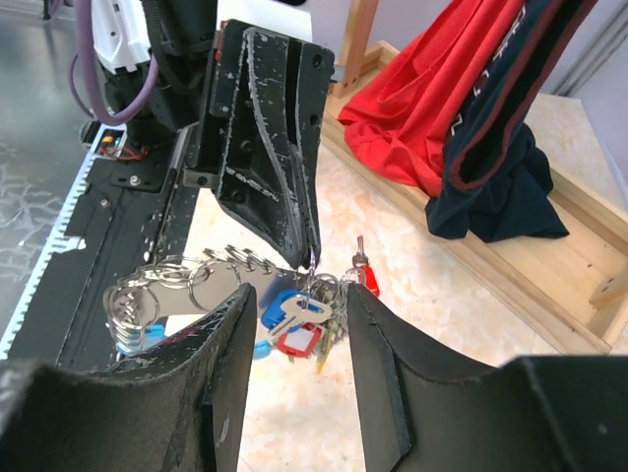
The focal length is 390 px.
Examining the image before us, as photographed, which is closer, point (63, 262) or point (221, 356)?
point (221, 356)

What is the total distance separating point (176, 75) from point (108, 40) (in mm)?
189

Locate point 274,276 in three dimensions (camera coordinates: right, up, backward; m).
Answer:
(-0.019, -0.019, -0.181)

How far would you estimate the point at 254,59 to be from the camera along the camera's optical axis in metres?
0.19

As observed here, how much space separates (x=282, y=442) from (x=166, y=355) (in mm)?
389

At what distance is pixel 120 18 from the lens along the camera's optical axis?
0.41 meters

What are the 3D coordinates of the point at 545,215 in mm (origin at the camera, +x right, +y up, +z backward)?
(344, 31, -567)

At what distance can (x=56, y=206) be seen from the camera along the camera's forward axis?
0.51 m

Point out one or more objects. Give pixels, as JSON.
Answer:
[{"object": "keyring", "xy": [226, 257]}]

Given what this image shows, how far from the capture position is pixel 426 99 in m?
0.51

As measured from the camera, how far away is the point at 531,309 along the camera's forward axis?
0.50 meters

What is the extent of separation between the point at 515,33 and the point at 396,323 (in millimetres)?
356

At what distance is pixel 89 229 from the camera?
0.50 metres

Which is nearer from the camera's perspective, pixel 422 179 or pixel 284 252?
pixel 284 252

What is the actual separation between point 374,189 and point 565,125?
0.44 metres

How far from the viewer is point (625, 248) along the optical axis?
0.59 meters

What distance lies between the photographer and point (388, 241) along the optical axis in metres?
0.55

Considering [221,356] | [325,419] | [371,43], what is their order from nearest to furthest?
[221,356] < [325,419] < [371,43]
